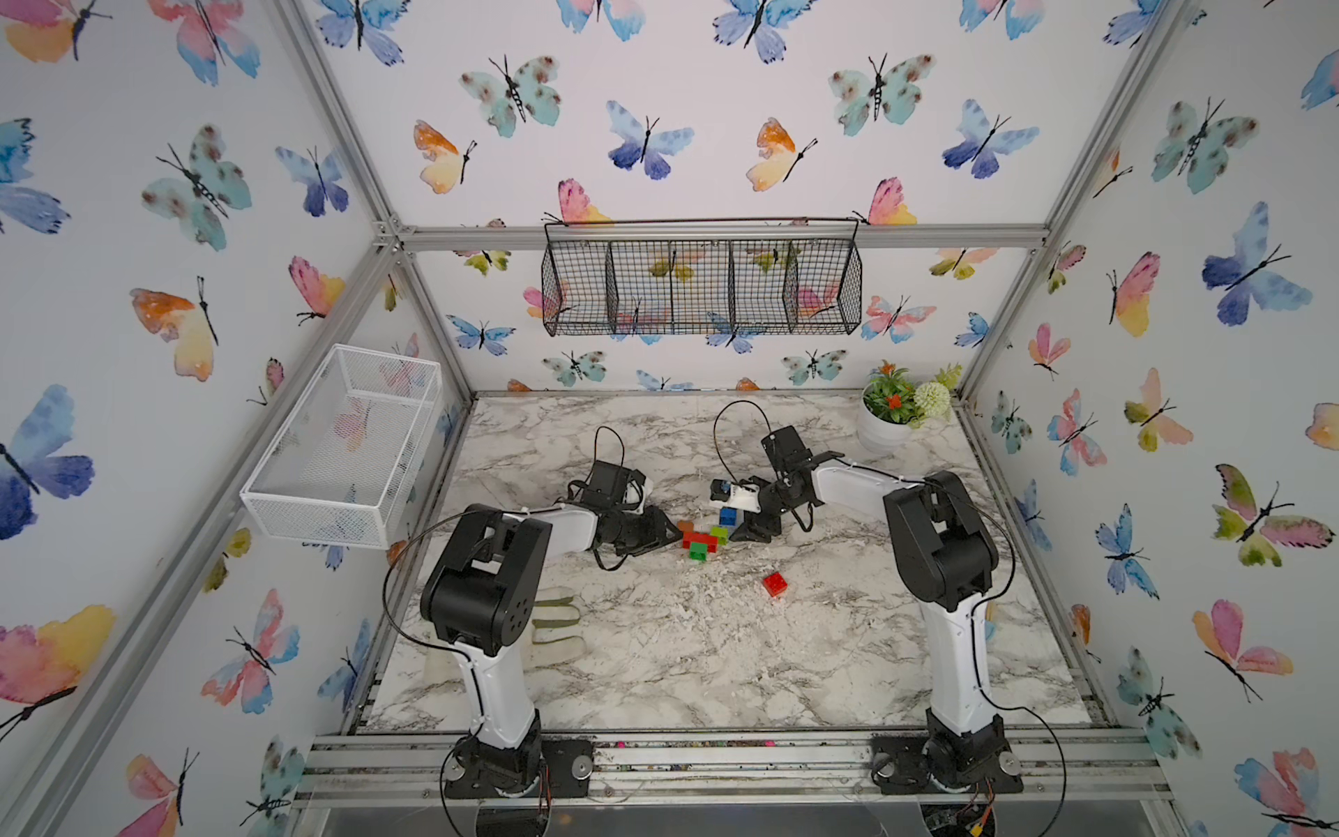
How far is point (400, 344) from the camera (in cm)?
101.9
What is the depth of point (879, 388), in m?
1.025
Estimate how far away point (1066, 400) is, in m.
0.946
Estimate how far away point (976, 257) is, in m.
1.012
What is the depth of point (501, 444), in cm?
115.3
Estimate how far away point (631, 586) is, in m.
0.935
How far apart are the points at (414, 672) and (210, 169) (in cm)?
74.0
